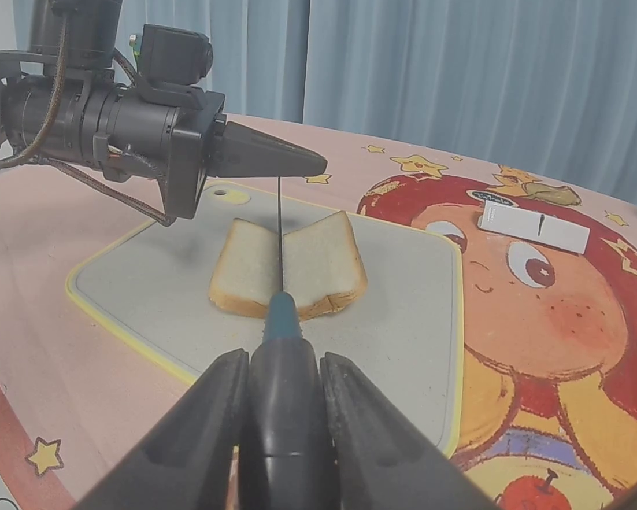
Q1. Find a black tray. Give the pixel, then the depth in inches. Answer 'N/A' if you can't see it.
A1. N/A

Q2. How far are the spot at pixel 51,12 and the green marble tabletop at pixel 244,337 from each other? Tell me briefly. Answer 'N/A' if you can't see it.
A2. N/A

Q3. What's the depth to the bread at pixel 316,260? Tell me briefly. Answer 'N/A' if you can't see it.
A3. In camera coordinates, the bread at pixel 316,260 has a depth of 7.6 inches.

